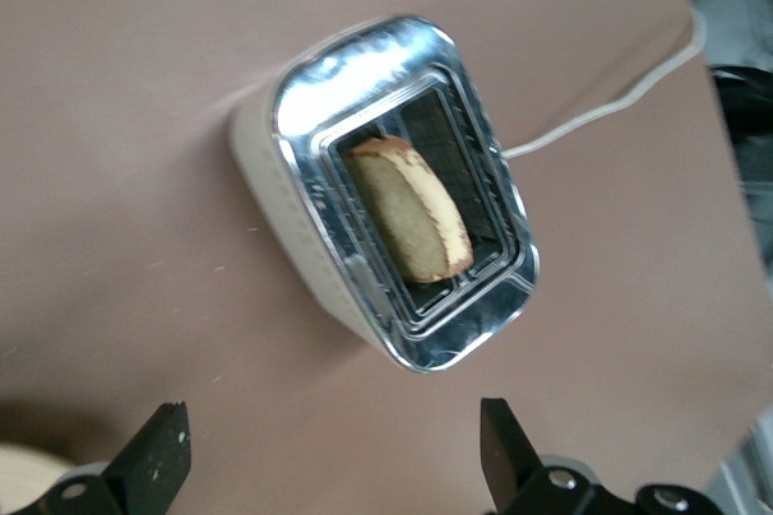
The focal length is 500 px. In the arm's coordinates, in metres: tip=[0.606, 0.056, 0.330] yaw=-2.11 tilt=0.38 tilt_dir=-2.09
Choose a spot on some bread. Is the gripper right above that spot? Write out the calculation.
Bread: pixel (413, 213)
Where the gripper would land: (222, 257)
Offset right in the image: about 0.101 m
Offset up in the image: about 0.052 m
Image right, in the arm's axes = (cos(yaw), sin(yaw)) = (cos(-2.11), sin(-2.11)) = (-0.513, -0.858)
Image up, in the arm's axes = (-sin(yaw), cos(yaw)) = (0.858, -0.513)
Move = offset right * image right + offset up * image up = 0.101 * (-0.513, -0.858) + 0.052 * (0.858, -0.513) = (-0.007, -0.113) m
Target = tip + move = (0.606, 0.056) + (-0.007, -0.113) = (0.599, -0.057) m
Length of the move = sqrt((-0.007)^2 + (-0.113)^2) = 0.113 m
Lined up (within 0.02 m)? 0.113 >= 0.02, so no
